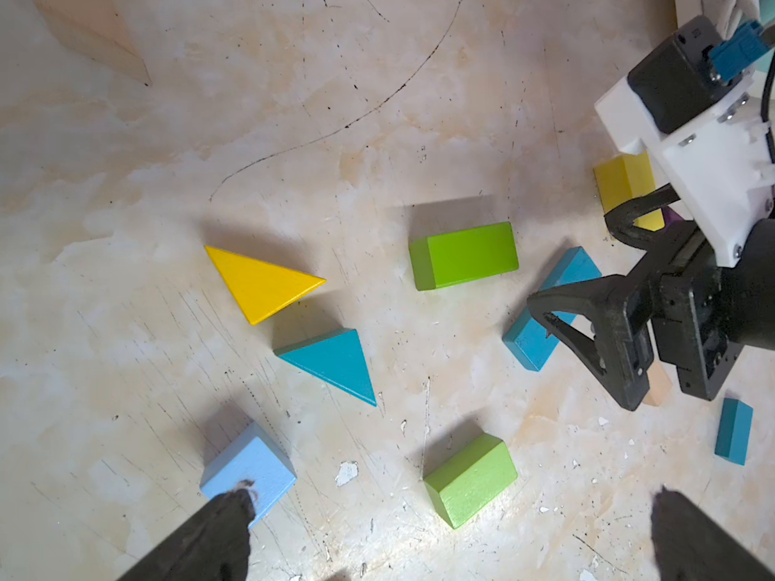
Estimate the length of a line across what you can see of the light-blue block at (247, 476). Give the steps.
Physical size ≈ 3.3 cm
Endpoints: (222, 451), (274, 503)
Apparent size = √((274 − 222)² + (503 − 451)²) = 74 px
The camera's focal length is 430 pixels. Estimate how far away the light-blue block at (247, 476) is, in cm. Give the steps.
Distance = focal length × physical size ÷ apparent size = 430 × 3.3 ÷ 74 = 19.2 cm
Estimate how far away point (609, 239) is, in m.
0.35
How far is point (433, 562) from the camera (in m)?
0.26
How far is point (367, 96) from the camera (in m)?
0.27
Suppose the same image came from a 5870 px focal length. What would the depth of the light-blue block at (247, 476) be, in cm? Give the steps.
Distance = focal length × physical size ÷ apparent size = 5870 × 3.3 ÷ 74 = 261.8 cm
